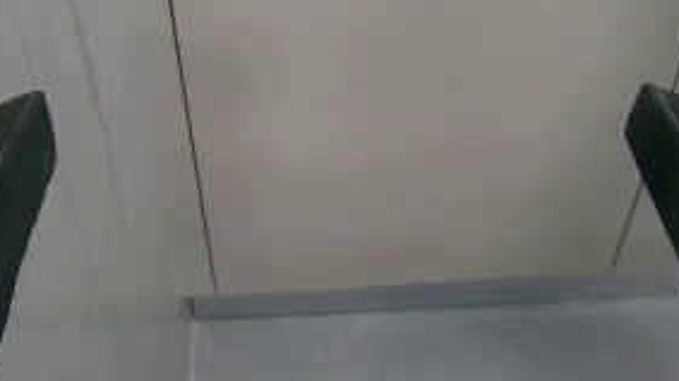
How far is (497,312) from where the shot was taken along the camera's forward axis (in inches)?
35.26

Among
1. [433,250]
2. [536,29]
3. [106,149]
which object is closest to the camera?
[106,149]

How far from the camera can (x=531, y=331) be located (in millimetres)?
887

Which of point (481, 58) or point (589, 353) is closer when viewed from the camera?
point (481, 58)

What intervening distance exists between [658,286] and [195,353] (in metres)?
0.530

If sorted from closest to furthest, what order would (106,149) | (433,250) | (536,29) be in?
1. (106,149)
2. (536,29)
3. (433,250)

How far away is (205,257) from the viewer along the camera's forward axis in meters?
0.747

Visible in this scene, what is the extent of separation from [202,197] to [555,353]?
1.429 ft

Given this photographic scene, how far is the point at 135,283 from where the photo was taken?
1.848 feet

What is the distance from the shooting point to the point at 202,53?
0.577m

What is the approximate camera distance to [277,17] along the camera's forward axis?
22.20 inches

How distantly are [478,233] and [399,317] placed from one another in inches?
6.68

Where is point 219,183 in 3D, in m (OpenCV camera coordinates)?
(-0.105, -0.007, 0.678)

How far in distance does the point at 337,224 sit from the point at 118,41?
29.5cm

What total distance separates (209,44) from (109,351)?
0.763ft

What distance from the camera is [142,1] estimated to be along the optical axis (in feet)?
1.748

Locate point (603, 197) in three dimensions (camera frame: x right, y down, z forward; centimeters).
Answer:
(24.5, 0.5, 74.6)

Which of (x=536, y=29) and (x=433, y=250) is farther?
(x=433, y=250)

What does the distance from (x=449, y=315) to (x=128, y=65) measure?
50.0cm

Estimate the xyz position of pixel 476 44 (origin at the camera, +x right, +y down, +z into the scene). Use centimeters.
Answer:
(10.4, -11.3, 60.1)

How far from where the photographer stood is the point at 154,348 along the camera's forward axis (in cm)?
63.7

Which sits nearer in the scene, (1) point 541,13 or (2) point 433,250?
(1) point 541,13

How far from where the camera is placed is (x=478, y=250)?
78.2 cm
